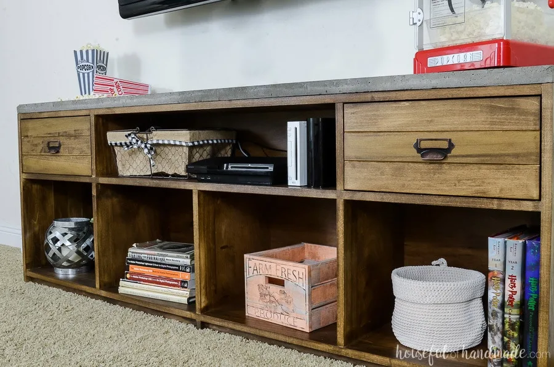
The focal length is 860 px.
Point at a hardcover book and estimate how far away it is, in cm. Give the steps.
Location: (156, 295)
Edges: (119, 289), (193, 301)
Size in pixels = √((193 − 119)² + (301 − 289)²) = 75 px
True size ≈ 21.4 cm
Distance = focal length × true size ÷ size in pixels = 860 × 21.4 ÷ 75 = 245.4 cm
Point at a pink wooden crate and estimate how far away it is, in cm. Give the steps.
Location: (292, 286)
Edges: (245, 281), (335, 290)
Size in pixels = √((335 − 245)² + (290 − 281)²) = 90 px
True size ≈ 22.9 cm
Distance = focal length × true size ÷ size in pixels = 860 × 22.9 ÷ 90 = 218.8 cm
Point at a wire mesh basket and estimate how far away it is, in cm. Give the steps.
Location: (166, 150)
Edges: (114, 155), (235, 141)
Size in pixels = √((235 − 114)² + (155 − 141)²) = 122 px
True size ≈ 34.4 cm
Distance = focal length × true size ÷ size in pixels = 860 × 34.4 ÷ 122 = 242.5 cm
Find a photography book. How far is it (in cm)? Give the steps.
Location: (165, 249)
Edges: (129, 248), (194, 250)
Size in pixels = √((194 − 129)² + (250 − 248)²) = 65 px
True size ≈ 18.8 cm
Distance = focal length × true size ÷ size in pixels = 860 × 18.8 ÷ 65 = 248.7 cm
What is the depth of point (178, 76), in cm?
282.1
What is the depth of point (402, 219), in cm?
227.8
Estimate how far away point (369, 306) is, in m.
2.111
